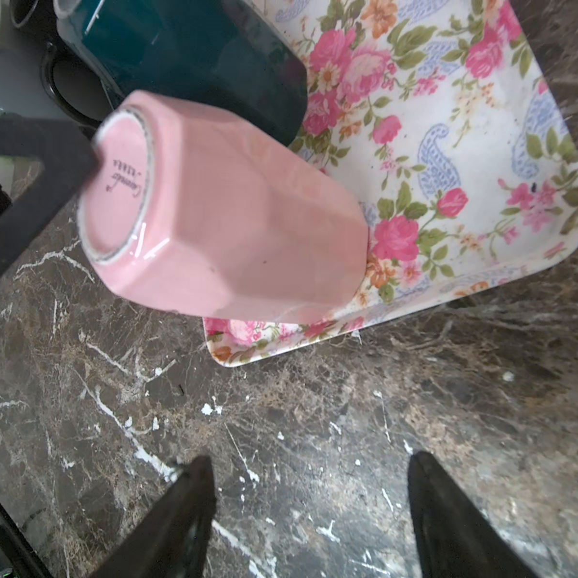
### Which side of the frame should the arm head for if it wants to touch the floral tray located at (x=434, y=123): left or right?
Right.

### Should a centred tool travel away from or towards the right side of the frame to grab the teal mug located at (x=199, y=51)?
Away from.

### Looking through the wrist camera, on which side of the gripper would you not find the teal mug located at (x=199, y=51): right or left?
Right.

